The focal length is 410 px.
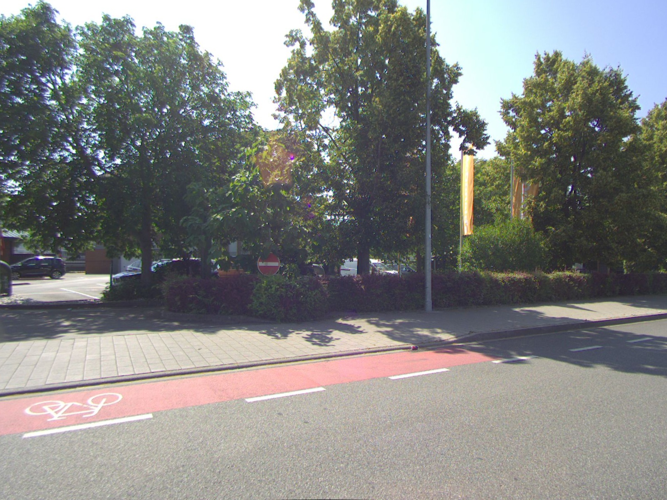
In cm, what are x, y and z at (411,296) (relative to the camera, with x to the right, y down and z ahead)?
(217, 124, 1149)

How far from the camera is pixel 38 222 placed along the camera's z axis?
13.7 meters

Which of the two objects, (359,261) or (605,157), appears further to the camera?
(605,157)

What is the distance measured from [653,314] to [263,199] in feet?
39.1

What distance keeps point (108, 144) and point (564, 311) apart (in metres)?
17.0

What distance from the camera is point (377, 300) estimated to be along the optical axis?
35.7ft

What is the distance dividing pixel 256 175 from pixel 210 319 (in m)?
4.42

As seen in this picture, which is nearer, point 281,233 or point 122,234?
point 281,233

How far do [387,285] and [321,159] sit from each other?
4519mm

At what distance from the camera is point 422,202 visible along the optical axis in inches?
456

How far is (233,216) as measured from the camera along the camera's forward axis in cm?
1018

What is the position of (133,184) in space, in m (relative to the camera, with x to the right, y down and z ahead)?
(-8.29, -2.61, 16.90)

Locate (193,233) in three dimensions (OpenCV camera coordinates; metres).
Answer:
(-3.67, -0.41, 10.73)

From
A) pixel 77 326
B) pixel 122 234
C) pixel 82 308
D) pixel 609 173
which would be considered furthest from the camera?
pixel 609 173

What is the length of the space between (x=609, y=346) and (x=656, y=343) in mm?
1215

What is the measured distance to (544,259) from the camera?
1847 centimetres

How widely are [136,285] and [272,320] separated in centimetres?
918

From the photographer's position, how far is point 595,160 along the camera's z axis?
1716 cm

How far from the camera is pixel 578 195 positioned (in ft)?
68.1

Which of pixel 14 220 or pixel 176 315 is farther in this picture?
pixel 14 220

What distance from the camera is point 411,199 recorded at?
460 inches

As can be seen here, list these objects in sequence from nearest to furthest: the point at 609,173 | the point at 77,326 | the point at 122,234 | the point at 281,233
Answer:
the point at 77,326, the point at 281,233, the point at 122,234, the point at 609,173

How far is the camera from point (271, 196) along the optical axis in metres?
11.2
